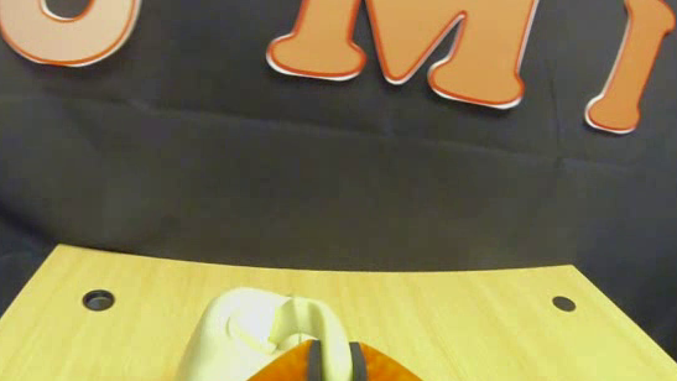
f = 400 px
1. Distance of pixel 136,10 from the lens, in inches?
~16 in
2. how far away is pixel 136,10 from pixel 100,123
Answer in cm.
~20 cm
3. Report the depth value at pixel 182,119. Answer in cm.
~53 cm
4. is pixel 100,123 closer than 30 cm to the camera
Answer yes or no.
no
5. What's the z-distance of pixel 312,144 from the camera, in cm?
~57 cm
